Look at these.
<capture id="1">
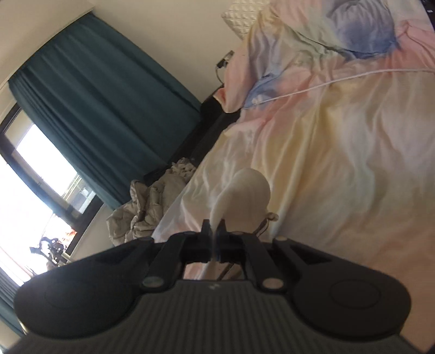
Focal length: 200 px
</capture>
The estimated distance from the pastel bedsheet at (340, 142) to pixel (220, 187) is 33 centimeters.
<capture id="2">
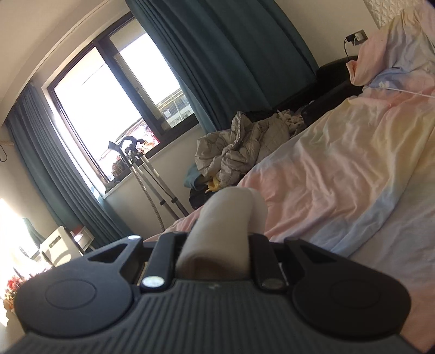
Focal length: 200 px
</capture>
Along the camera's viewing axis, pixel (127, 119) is 182 centimeters out.
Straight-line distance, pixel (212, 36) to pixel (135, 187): 153 centimeters.
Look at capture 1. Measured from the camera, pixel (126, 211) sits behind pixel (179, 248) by 125 centimeters.
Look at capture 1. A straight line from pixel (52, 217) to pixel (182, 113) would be 158 centimeters long.
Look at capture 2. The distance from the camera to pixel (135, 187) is 181 centimeters.
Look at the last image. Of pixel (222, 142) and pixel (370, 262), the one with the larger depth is pixel (222, 142).
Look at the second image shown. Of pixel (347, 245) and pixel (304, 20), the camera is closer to pixel (347, 245).
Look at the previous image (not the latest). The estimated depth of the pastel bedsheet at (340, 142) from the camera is 31 centimeters.
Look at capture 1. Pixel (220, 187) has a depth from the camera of 55 centimeters.
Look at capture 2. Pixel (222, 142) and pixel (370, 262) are 129 centimeters apart.
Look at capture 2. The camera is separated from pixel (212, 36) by 144 centimeters.
